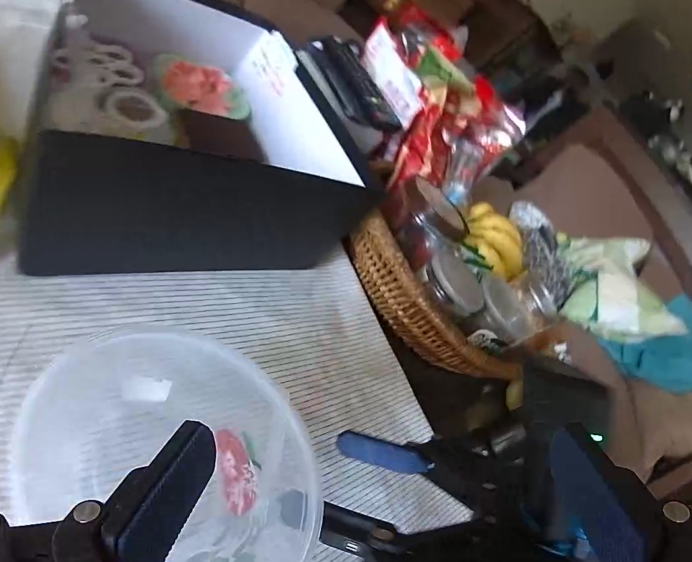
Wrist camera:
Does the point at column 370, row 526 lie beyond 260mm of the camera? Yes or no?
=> No
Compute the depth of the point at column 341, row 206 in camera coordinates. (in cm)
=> 31.5cm
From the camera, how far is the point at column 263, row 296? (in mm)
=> 346mm
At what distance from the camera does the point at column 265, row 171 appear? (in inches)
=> 9.1in
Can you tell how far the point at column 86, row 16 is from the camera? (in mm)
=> 312mm
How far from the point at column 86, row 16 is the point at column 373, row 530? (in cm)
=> 52.2cm
